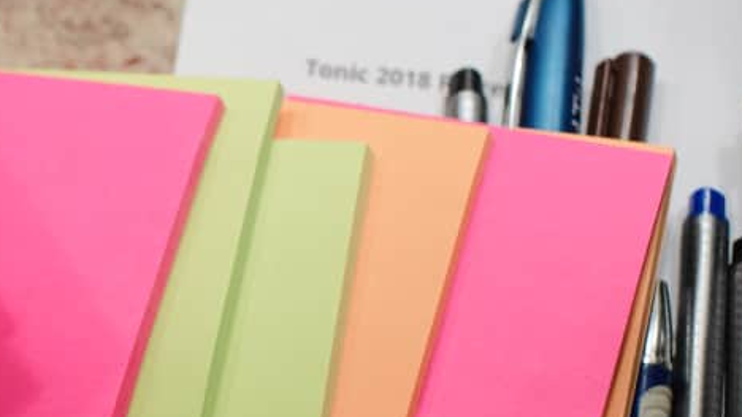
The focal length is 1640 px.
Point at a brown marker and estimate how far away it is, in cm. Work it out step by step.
Position in the image: (620, 97)
Endpoints: (611, 137), (633, 53)
Span in pixels = √((633 - 611)² + (137 - 53)²) = 87 px
Real span ≈ 1.8 cm
Distance = focal length · real span / span in pixels = 1640 · 1.8 / 87 = 33.9 cm
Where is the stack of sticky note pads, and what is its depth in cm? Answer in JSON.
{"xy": [275, 309], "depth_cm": 31.5}
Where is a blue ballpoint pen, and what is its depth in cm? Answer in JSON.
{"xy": [547, 53], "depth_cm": 34.8}
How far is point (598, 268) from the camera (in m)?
0.317
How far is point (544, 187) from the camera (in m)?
0.325
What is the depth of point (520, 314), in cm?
31.6
